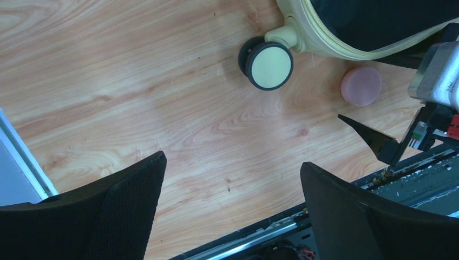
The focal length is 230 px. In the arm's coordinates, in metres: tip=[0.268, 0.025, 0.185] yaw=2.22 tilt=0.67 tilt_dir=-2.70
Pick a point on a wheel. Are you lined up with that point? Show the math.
Wheel: pixel (269, 65)
Going straight down, the gripper lands at: (213, 118)
Offset right in the picture ≈ 0.059 m
Offset up in the picture ≈ 0.067 m
Picture right, in the arm's axes = (cos(yaw), sin(yaw)) = (cos(2.22), sin(2.22)) = (-0.605, 0.797)
Picture up, in the arm's axes = (-sin(yaw), cos(yaw)) = (-0.797, -0.605)
Move = offset right × picture right + offset up × picture up = 0.059 × (-0.605, 0.797) + 0.067 × (-0.797, -0.605) = (-0.089, 0.006) m
New position = tip + move = (0.268, 0.025) + (-0.089, 0.006) = (0.179, 0.031) m
Length of the move = √((-0.089)² + 0.006²) = 0.089 m
Lined up (within 0.02 m)? 0.089 ≥ 0.02, so no
